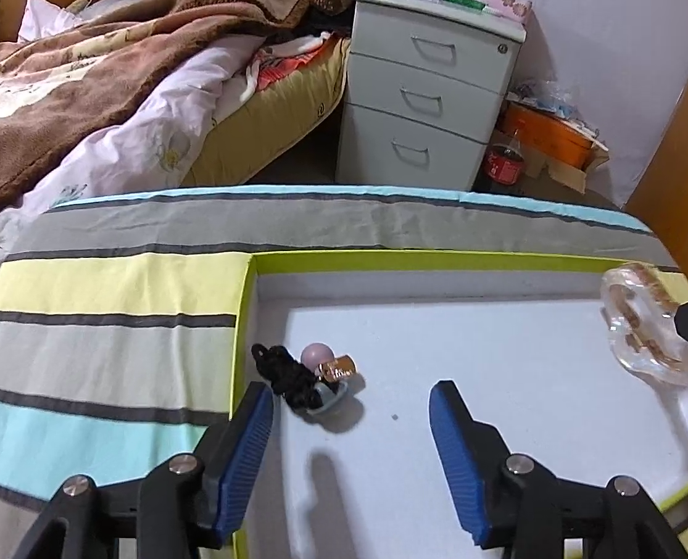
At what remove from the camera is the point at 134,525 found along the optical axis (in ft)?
0.204

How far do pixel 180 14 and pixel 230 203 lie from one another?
0.780 m

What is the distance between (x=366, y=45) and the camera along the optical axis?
783 millimetres

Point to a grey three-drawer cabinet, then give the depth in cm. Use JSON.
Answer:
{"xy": [423, 97], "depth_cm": 83.1}

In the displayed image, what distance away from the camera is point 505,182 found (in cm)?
98.8

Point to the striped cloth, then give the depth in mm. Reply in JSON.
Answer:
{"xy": [108, 362], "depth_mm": 160}

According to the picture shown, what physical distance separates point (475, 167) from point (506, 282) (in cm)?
80.4

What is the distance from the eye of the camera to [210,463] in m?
0.078

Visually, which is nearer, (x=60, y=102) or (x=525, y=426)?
(x=525, y=426)

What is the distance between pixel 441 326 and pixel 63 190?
410mm

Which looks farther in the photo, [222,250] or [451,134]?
[451,134]

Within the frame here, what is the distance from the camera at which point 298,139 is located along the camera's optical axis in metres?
0.821

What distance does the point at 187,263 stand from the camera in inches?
8.16

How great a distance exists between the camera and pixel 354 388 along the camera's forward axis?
0.168 m

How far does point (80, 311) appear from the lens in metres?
0.177

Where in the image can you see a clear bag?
[645, 325]

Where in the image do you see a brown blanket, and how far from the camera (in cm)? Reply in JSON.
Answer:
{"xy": [47, 115], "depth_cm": 44.2}

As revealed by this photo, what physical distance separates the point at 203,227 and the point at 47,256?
11.6cm

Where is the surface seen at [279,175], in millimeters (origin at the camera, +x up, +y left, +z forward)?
(309, 190, 1088)

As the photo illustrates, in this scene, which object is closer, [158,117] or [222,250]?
[222,250]

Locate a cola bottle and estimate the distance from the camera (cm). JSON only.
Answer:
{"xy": [505, 164], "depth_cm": 95.0}

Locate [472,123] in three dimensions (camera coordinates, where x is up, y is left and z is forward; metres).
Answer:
(0.382, -0.309, 0.830)
